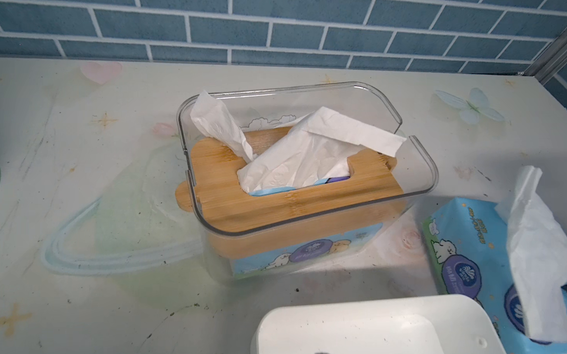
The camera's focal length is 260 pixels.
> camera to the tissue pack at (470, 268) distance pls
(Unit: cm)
24.6
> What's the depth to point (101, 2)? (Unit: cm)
37.3
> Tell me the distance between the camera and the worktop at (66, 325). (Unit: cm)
19.1
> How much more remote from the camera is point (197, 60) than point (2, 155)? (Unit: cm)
18.8
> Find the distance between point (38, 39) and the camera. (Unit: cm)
38.5
